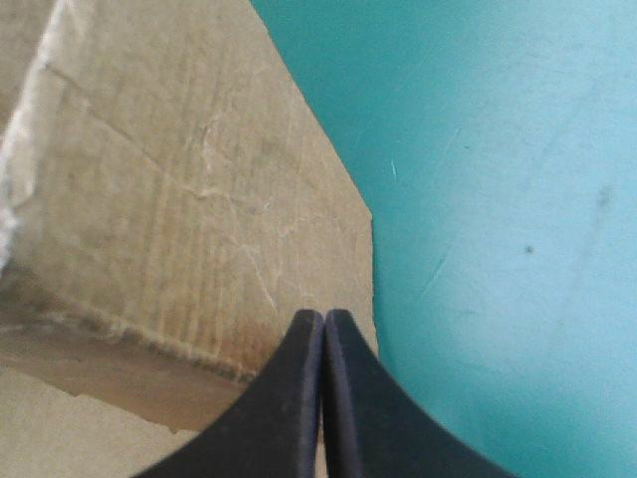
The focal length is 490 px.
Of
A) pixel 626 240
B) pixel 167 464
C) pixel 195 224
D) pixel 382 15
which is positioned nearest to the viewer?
pixel 167 464

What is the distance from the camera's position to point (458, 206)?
0.23 metres

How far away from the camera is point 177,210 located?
10.0 cm

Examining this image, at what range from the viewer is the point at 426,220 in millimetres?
238

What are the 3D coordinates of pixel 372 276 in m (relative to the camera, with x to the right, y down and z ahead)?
(0.027, 0.030, 0.240)

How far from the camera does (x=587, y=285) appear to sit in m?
0.20

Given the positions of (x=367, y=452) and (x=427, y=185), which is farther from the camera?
(x=427, y=185)

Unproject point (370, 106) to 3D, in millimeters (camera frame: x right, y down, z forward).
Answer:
(29, -60, 269)

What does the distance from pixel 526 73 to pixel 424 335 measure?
13.5 centimetres

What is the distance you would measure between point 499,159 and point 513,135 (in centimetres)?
1.3

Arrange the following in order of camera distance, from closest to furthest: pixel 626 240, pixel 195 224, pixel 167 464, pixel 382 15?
1. pixel 167 464
2. pixel 195 224
3. pixel 626 240
4. pixel 382 15

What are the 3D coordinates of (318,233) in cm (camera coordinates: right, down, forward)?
(0.1, 0.6, 17.4)

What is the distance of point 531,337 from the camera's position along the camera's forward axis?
0.21m

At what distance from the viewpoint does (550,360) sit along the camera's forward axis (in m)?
0.20

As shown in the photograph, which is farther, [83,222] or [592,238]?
[592,238]

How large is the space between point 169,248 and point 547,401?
0.17m

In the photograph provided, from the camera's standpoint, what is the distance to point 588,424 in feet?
0.62

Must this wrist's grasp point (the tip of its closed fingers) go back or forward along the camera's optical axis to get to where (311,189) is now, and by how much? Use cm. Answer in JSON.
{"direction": "forward", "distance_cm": 5.0}

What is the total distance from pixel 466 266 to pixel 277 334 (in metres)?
0.12

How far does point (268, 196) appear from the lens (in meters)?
0.14

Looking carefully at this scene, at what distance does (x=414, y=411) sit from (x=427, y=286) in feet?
0.51

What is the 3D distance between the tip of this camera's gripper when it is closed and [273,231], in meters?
0.04

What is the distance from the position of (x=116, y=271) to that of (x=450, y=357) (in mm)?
169

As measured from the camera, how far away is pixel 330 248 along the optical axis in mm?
183

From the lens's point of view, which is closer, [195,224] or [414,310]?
[195,224]

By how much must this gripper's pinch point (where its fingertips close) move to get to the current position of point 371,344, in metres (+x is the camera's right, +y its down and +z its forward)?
(0.023, 0.025, 0.097)

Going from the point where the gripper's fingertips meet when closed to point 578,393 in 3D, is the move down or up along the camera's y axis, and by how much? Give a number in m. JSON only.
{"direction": "down", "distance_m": 0.037}
